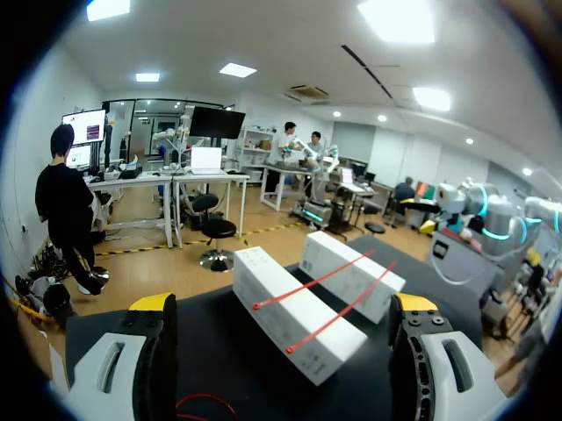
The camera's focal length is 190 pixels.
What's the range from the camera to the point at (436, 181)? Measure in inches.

About 141.7 inches from the camera.

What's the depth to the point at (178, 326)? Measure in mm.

The point at (178, 326) sits about 265 millimetres away.

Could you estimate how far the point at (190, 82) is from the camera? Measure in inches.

The depth is 126.7 inches.

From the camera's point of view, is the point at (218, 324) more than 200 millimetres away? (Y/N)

Y

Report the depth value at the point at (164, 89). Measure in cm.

That's 337.1 centimetres.

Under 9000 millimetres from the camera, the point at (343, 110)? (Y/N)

Y

